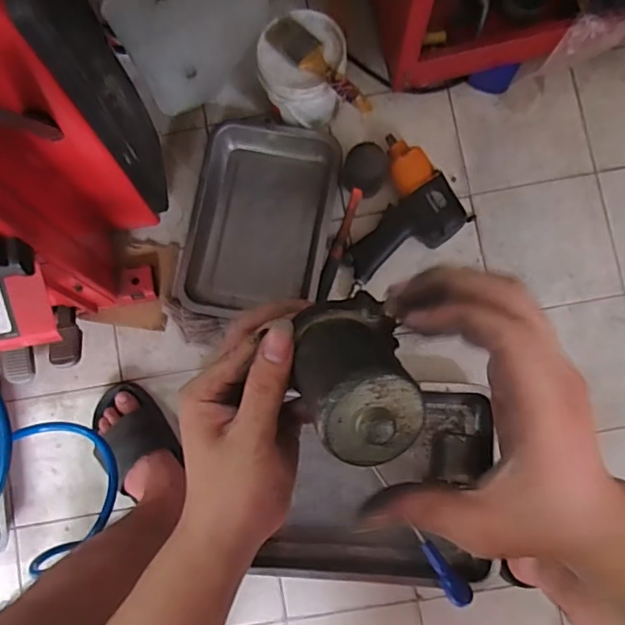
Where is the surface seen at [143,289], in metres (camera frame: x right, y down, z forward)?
(-0.273, -0.035, 0.866)

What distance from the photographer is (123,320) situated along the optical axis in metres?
0.869

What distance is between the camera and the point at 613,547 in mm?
246

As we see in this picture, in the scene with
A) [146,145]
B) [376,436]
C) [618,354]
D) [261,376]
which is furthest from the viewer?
[618,354]

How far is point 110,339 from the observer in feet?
2.849

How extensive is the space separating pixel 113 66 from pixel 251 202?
305 mm

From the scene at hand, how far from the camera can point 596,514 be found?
0.804 feet

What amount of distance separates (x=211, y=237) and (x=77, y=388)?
0.334m

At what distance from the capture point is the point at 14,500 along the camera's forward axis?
2.699ft

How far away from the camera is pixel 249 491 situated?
0.271 metres

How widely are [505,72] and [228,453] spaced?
0.842 meters

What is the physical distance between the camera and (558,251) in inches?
34.98

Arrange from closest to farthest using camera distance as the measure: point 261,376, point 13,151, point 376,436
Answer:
1. point 376,436
2. point 261,376
3. point 13,151

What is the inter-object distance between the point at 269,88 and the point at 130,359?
46.9 centimetres

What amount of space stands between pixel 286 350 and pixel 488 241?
70.4 centimetres

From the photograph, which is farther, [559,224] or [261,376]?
[559,224]

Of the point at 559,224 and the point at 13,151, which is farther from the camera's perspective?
the point at 559,224

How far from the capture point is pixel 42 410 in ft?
2.777

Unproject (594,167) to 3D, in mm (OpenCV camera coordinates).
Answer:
(456, -230, 930)

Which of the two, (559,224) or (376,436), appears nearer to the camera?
(376,436)

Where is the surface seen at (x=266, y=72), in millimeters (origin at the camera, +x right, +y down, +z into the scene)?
(-70, -345, 831)

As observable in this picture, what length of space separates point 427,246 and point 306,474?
1.331 feet

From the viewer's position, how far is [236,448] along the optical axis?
27.2 centimetres
